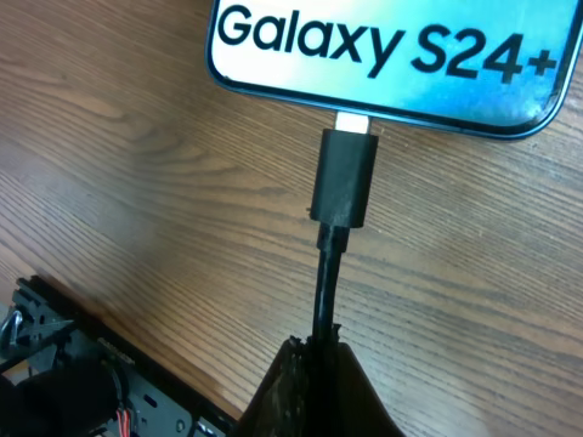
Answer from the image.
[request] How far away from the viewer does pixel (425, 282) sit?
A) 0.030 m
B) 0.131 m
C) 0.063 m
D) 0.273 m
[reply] D)
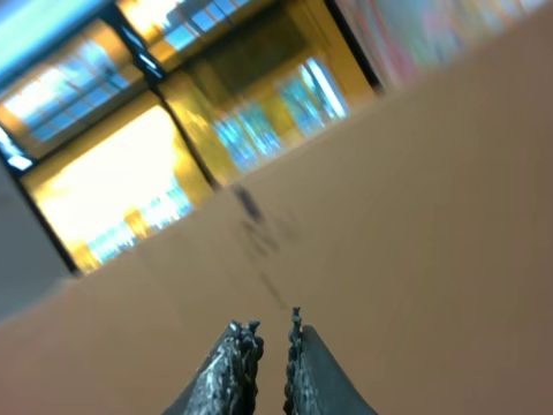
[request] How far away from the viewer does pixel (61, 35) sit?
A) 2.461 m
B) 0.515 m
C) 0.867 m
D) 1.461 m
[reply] A)
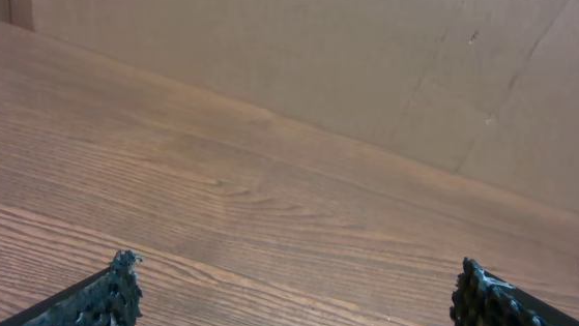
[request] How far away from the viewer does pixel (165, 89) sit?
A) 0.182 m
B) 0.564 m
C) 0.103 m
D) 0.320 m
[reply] B)
